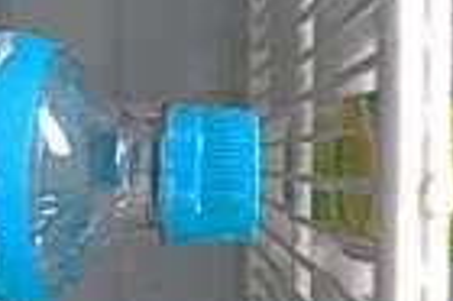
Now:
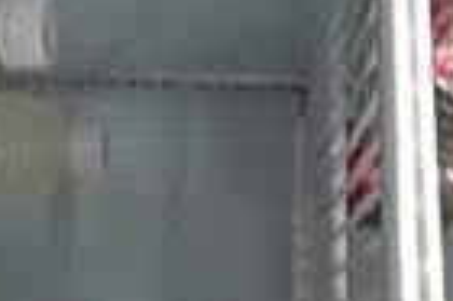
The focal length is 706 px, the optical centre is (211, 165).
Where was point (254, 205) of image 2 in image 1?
out of view
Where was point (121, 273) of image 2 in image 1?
[64, 44]
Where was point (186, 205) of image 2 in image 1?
out of view
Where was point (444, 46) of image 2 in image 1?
out of view
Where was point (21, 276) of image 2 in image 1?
out of view
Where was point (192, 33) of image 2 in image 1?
out of view
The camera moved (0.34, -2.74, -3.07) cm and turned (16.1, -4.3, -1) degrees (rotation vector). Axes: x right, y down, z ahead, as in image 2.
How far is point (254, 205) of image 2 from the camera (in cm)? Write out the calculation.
In image 1: out of view, so can't triangulate
Estimated depth: about 54.3 cm
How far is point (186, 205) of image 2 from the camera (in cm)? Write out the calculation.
In image 1: out of view, so can't triangulate
Estimated depth: about 54.4 cm
